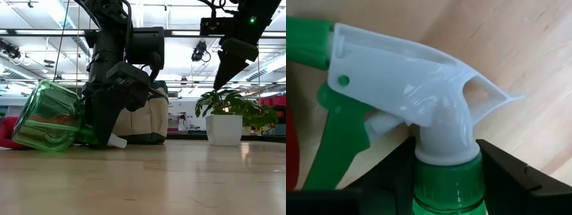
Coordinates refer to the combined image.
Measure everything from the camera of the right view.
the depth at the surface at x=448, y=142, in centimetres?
8.4
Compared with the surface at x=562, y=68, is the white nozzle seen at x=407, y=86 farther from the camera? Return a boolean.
False
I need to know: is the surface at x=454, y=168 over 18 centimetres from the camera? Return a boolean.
False
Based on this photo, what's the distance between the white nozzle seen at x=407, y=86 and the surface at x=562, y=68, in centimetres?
8.2
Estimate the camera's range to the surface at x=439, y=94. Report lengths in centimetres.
8.1
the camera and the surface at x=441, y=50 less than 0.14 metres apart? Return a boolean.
True
